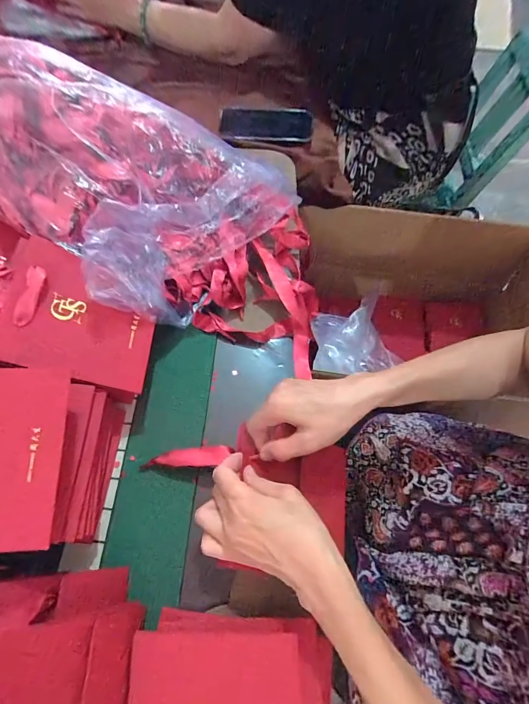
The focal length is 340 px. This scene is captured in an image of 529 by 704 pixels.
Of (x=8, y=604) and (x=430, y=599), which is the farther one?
(x=430, y=599)

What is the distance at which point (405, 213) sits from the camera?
69.7 cm

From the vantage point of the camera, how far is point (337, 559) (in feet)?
0.842

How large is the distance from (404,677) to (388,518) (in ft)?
0.708

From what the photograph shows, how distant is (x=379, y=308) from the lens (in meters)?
0.914

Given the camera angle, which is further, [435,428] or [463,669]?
[435,428]

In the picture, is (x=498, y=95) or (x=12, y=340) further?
(x=498, y=95)

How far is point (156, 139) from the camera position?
37.9cm

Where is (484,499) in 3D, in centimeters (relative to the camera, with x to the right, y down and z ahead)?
(24.6, 16.8, 39.0)

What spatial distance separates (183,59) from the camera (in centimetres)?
70.4

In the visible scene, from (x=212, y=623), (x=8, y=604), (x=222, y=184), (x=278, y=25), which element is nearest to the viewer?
(x=8, y=604)

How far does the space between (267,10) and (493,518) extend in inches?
33.53

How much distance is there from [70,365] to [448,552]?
43.7cm

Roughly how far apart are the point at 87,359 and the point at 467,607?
1.466ft

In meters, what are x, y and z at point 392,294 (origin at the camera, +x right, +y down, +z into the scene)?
(0.316, -0.140, 0.885)

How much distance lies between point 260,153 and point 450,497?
0.580m

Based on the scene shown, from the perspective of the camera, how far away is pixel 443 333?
85.4cm

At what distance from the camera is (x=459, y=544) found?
1.189 feet

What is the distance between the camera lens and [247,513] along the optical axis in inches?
10.57

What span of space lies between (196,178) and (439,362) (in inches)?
13.16

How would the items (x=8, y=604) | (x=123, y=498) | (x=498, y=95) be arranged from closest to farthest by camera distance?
(x=8, y=604), (x=123, y=498), (x=498, y=95)

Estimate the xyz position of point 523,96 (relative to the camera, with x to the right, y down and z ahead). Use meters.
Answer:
(0.541, -0.533, 0.791)

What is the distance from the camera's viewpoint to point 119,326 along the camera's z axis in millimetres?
375
